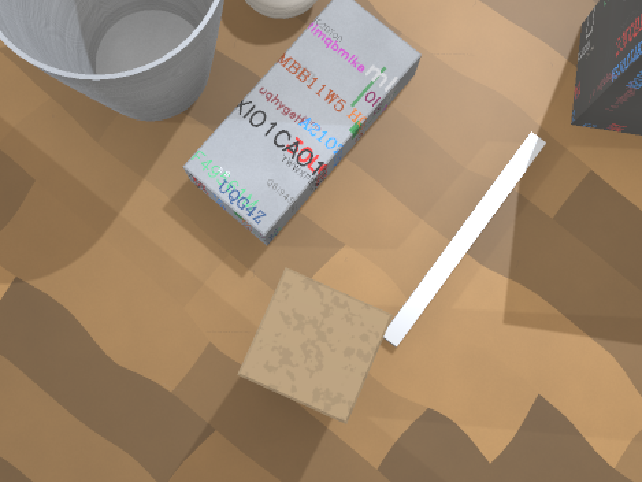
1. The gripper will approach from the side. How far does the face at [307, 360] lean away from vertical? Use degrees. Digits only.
90
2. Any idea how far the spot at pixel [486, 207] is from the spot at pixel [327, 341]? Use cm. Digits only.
17
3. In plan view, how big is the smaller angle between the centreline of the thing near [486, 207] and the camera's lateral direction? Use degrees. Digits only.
53
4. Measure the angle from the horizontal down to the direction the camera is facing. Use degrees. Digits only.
82
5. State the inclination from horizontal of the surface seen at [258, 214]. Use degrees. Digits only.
0
